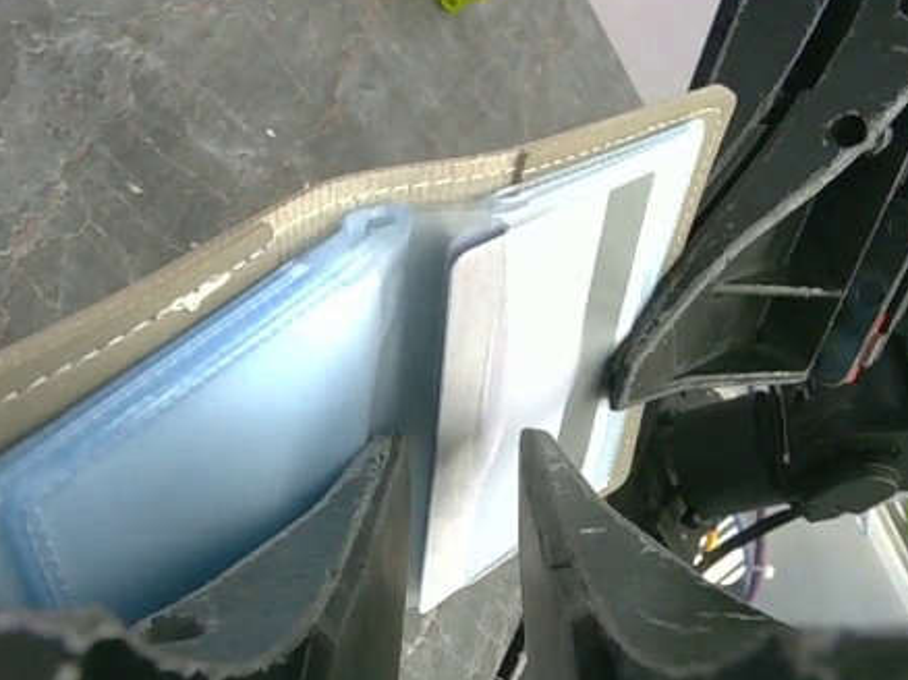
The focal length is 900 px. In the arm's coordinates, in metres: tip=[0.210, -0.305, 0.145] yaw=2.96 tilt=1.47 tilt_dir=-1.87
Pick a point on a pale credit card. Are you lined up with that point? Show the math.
Pale credit card: at (490, 359)
Where the gripper would land if lowered straight down: (460, 450)
Offset right in the picture ~ -0.004 m
Offset up in the picture ~ 0.011 m
Picture right, in the arm's axes = (cos(yaw), sin(yaw)) = (cos(2.96), sin(2.96)) = (-0.984, 0.181)
Picture up, in the arm's axes = (-sin(yaw), cos(yaw)) = (-0.181, -0.984)
Move = offset right * picture right + offset up * picture up = -0.004 * (-0.984, 0.181) + 0.011 * (-0.181, -0.984) = (0.002, -0.012) m
Goal = tip + move = (0.210, -0.305) + (0.002, -0.012) = (0.212, -0.317) m
Length of the move = sqrt(0.002**2 + (-0.012)**2) = 0.012 m
Lined up (within 0.02 m)? 0.012 < 0.02, so yes
